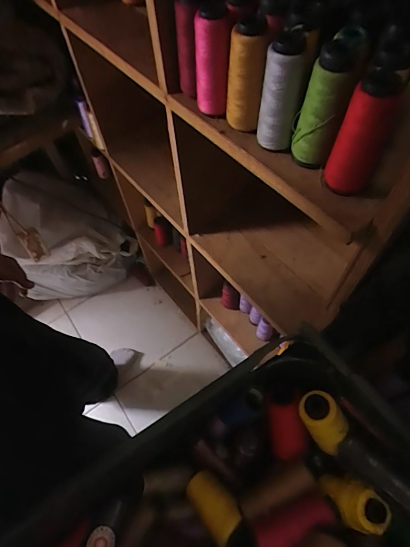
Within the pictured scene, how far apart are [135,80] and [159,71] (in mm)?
85

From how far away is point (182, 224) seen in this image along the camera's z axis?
742mm

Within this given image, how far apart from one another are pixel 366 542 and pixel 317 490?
0.249 feet

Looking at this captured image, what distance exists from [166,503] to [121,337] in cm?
83.6

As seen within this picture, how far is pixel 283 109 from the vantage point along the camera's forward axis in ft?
1.16

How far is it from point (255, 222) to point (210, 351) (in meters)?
0.67

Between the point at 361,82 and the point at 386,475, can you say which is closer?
the point at 361,82

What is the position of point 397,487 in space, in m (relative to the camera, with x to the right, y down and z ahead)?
(0.223, 0.247, 0.395)

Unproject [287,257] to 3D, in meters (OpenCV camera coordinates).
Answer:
(0.171, -0.034, 0.712)

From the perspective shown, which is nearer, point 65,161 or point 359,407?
point 359,407

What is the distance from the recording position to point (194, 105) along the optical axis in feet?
1.46

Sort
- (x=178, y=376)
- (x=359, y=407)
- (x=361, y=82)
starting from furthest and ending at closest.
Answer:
(x=178, y=376)
(x=359, y=407)
(x=361, y=82)

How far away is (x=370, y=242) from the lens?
37.1 centimetres

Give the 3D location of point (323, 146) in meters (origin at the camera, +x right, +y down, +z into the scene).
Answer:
(0.121, -0.130, 0.349)

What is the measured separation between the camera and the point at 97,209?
127.7cm

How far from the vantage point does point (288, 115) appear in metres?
0.36

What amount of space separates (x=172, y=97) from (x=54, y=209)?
0.93 metres

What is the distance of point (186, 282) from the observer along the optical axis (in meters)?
1.05

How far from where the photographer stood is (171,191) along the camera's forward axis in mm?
850

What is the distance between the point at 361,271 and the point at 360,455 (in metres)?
0.24

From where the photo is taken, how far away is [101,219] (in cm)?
125.1

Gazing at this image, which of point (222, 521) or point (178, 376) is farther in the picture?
point (178, 376)

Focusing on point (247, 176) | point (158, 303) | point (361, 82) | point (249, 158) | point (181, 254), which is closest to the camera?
point (361, 82)
